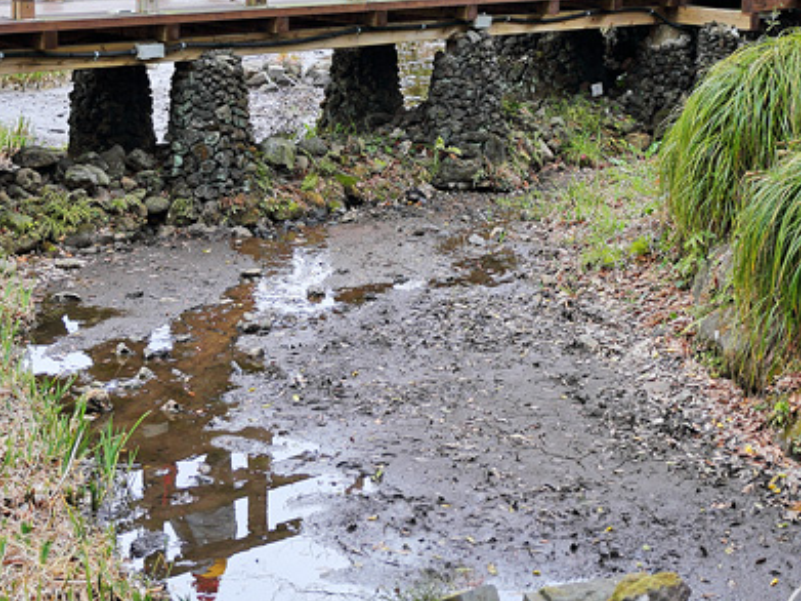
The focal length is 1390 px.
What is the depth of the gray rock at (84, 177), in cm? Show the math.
Endpoints: (64, 178), (109, 178)
True span ≈ 36.2 cm
Span in pixels = 109 - 64 = 45 px
Distance = focal length × true span / span in pixels = 1390 × 36.2 / 45 = 1118.2 cm
